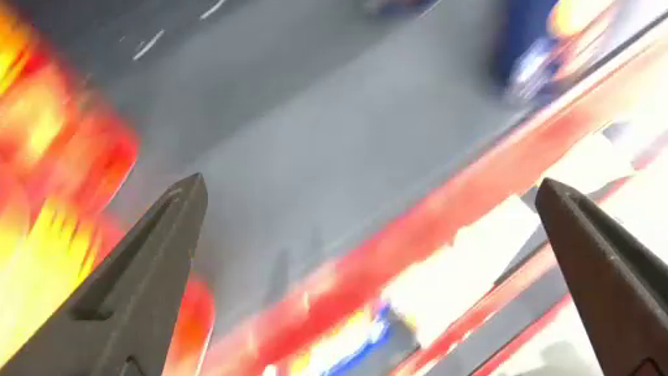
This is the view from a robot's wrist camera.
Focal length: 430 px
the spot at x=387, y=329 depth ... 0.62 meters
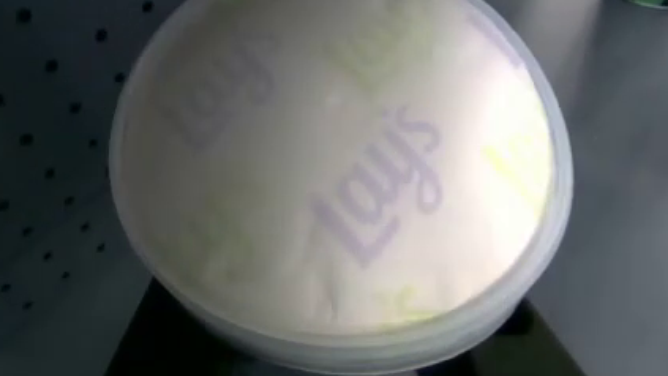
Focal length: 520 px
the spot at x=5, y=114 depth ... 0.20 meters
